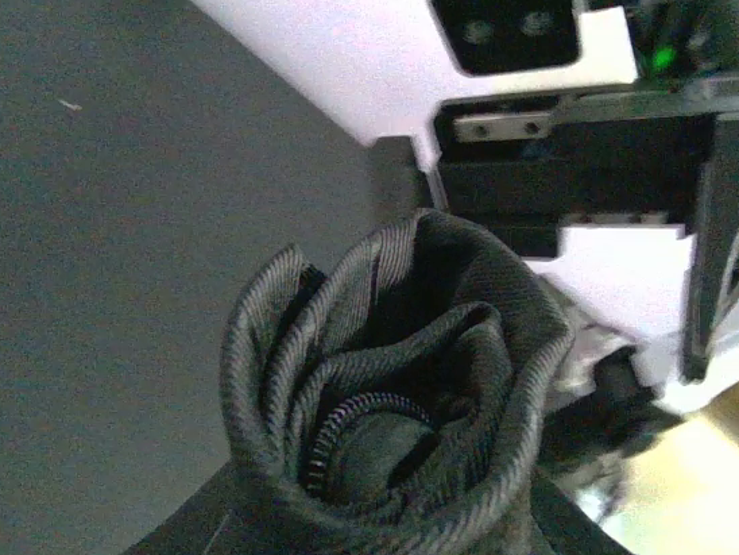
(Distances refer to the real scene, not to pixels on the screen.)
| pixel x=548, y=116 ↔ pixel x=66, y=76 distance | 50.0 cm |
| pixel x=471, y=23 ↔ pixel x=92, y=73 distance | 49.8 cm |
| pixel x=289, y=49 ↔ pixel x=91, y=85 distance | 32.9 cm |
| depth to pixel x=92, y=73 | 53.1 cm |
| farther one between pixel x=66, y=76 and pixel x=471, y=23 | pixel x=66, y=76 |
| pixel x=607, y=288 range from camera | 82.2 cm |
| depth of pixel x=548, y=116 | 18.9 cm |
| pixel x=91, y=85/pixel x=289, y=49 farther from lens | pixel x=289, y=49 |
